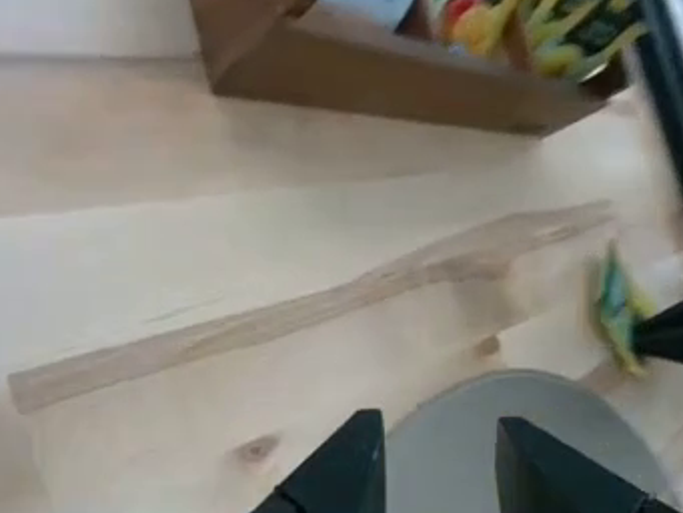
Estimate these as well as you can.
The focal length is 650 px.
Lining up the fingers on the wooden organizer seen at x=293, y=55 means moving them forty-six millimetres left and sixty-eight millimetres up.
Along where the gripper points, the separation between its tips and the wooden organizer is one hundred sixty-one millimetres.
